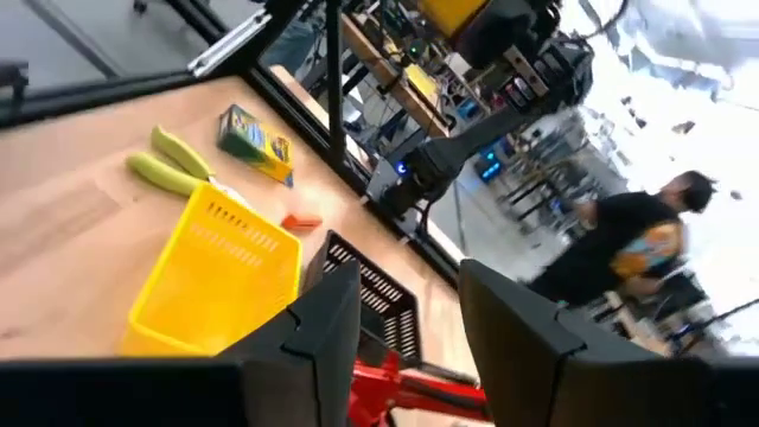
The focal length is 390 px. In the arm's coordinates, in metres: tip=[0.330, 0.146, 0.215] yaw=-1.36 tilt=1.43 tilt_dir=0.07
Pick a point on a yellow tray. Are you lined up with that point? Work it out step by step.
Yellow tray: pixel (222, 280)
Going straight down, the gripper lands: below the picture
Gap right in the picture ≈ 0.011 m
Gap up in the picture ≈ 0.185 m
Picture right, in the arm's axes = (cos(yaw), sin(yaw)) = (cos(-1.36), sin(-1.36)) = (0.209, -0.978)
Picture up, in the arm's axes = (-sin(yaw), cos(yaw)) = (0.978, 0.209)
Move = gap right · picture right + gap up · picture up = 0.011 · (0.209, -0.978) + 0.185 · (0.978, 0.209) = (0.183, 0.028) m
Goal = tip + move = (0.330, 0.146) + (0.183, 0.028) = (0.513, 0.174) m
Distance to move = √(0.183² + 0.028²) = 0.185 m
Lined up (within 0.02 m)? 0.185 ≥ 0.02, so no
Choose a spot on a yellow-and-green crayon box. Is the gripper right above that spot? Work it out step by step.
Yellow-and-green crayon box: pixel (252, 141)
Going straight down, the gripper lands: below the picture
Gap right in the picture ≈ -0.043 m
Gap up in the picture ≈ 0.378 m
Picture right, in the arm's axes = (cos(yaw), sin(yaw)) = (cos(-1.36), sin(-1.36)) = (0.209, -0.978)
Picture up, in the arm's axes = (-sin(yaw), cos(yaw)) = (0.978, 0.209)
Move = gap right · picture right + gap up · picture up = -0.043 · (0.209, -0.978) + 0.378 · (0.978, 0.209) = (0.361, 0.121) m
Goal = tip + move = (0.330, 0.146) + (0.361, 0.121) = (0.691, 0.267) m
Distance to move = √(0.361² + 0.121²) = 0.381 m
Lined up (within 0.02 m)? 0.381 ≥ 0.02, so no
